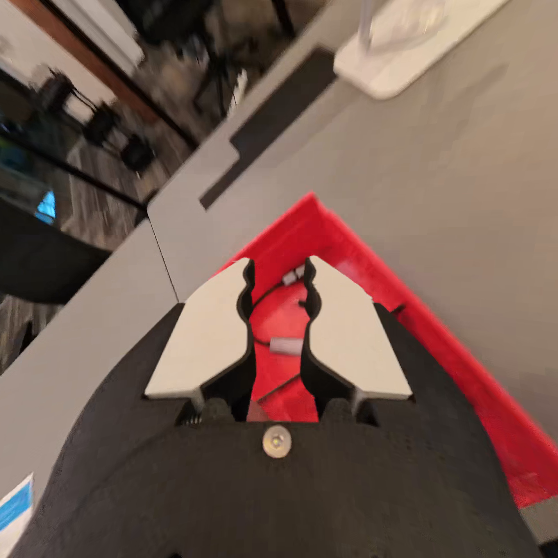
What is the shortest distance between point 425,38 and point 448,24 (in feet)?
0.097

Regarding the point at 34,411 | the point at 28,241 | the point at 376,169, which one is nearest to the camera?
the point at 376,169

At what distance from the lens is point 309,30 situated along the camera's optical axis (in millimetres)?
488

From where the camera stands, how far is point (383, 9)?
1.337 feet

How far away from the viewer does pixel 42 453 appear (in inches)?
21.72

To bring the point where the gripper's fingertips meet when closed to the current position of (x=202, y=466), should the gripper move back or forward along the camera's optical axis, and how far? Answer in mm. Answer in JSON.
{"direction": "back", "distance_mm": 97}

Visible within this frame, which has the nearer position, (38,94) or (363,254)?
(363,254)

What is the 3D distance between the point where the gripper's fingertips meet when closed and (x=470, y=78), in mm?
389

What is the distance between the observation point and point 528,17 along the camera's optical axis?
292mm

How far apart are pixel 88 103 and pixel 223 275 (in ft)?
8.534

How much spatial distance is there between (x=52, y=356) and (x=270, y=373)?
694 mm

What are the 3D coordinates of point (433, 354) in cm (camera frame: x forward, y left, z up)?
(21.3, -14.0, -6.9)

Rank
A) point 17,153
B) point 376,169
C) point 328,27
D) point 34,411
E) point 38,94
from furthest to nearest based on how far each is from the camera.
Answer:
point 17,153 > point 38,94 > point 34,411 > point 328,27 > point 376,169

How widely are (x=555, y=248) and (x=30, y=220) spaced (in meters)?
1.103

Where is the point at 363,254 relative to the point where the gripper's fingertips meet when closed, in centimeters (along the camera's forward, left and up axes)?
(7.8, -7.9, 1.3)

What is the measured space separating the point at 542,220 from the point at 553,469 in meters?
0.221

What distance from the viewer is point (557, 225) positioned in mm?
229

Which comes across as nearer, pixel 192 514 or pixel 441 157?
pixel 192 514

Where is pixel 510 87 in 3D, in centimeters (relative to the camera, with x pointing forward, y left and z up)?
(28.1, -27.8, 23.0)

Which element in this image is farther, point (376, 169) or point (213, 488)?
point (376, 169)

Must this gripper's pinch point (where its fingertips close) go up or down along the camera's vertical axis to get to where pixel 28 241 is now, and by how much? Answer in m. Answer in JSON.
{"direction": "up", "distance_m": 0.108}

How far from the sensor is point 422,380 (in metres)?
0.065

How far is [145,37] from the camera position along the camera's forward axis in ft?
4.709

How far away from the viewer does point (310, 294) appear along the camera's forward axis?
10.1 centimetres

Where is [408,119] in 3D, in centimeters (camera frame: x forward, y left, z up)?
(33.2, -18.4, 22.6)

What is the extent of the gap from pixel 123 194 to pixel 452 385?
192.9cm

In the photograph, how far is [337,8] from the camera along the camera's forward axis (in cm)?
46.3
